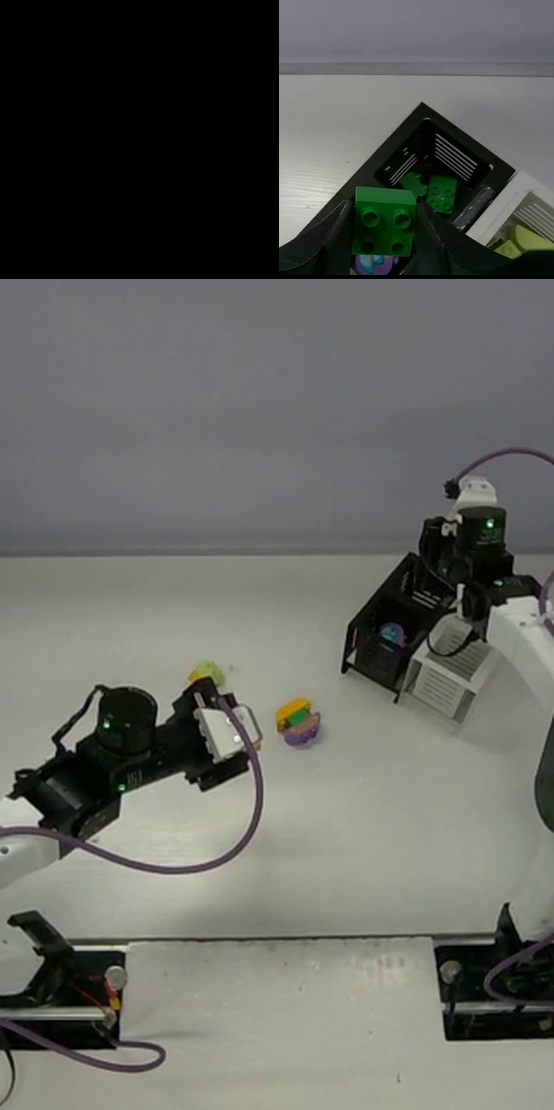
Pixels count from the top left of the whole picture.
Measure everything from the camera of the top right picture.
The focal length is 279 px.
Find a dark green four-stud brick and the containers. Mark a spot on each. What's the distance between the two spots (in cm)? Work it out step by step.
Dark green four-stud brick: at (384, 220), depth ≈ 13.8 cm
Containers: at (396, 137), depth ≈ 26.1 cm
Difference across the image ≈ 5.6 cm
Depth difference = 26.1 - 13.8 = 12.3 cm
Distance = √(difference across the image² + depth difference²) = √(5.6² + 12.3²) = 13.5 cm
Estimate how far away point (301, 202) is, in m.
0.40
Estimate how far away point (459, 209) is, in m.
0.23
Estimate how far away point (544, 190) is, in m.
0.23
